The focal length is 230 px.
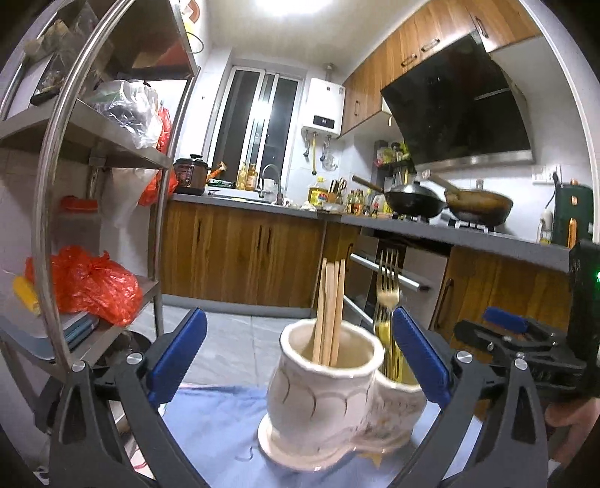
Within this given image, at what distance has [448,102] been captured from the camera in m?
0.826

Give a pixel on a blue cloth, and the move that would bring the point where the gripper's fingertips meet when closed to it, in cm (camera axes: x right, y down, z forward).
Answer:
(210, 424), offset (-9.6, 16.3, 5.7)

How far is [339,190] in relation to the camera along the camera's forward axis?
1.921m

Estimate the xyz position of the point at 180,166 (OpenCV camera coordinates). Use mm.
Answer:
(-817, -558, 1399)

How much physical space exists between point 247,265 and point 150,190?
0.779 m

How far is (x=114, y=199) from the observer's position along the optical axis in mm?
667

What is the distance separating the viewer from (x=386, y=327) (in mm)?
226

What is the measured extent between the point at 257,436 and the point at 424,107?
149.8cm

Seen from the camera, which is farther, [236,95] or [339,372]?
[236,95]

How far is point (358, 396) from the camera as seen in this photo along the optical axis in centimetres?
14.0

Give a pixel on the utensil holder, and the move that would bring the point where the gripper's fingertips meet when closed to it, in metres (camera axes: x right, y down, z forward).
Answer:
(330, 405), offset (0.024, 0.078, 0.004)

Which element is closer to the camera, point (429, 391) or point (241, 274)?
point (429, 391)

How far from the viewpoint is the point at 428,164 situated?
4.082 ft

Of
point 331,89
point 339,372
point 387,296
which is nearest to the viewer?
point 339,372

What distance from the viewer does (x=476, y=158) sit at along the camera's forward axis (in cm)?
87.5

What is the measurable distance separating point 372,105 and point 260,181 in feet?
3.662

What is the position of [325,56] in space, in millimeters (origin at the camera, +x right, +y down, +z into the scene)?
(286, -1901, 1729)

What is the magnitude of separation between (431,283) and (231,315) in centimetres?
131.1

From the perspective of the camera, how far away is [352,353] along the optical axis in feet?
0.631
